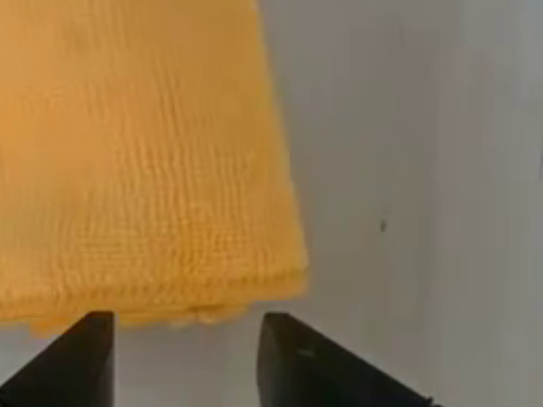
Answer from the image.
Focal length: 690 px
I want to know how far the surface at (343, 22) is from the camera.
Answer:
19.0 centimeters
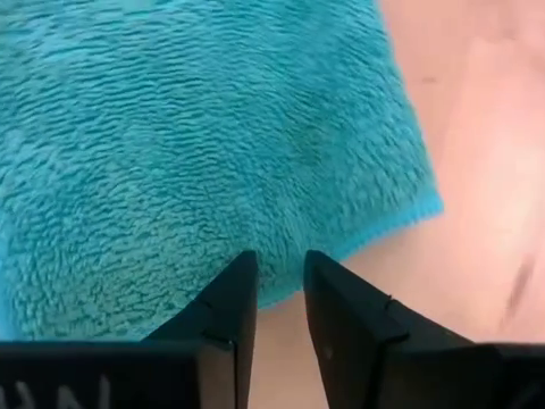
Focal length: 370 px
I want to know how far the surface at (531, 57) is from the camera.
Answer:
15.9 centimeters
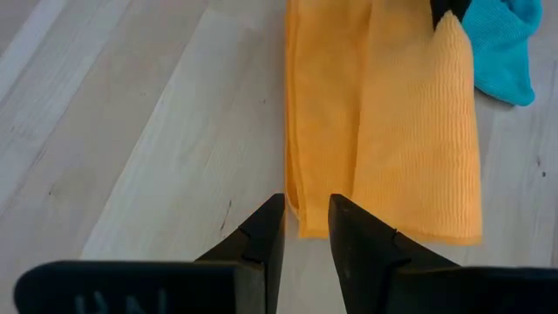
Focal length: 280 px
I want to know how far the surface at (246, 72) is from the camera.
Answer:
21.9 centimeters
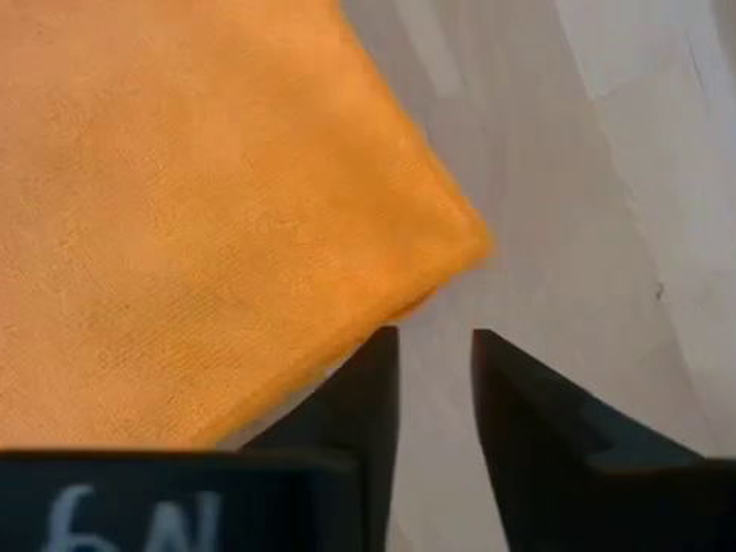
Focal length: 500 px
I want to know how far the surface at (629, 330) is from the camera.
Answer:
20.0 centimeters
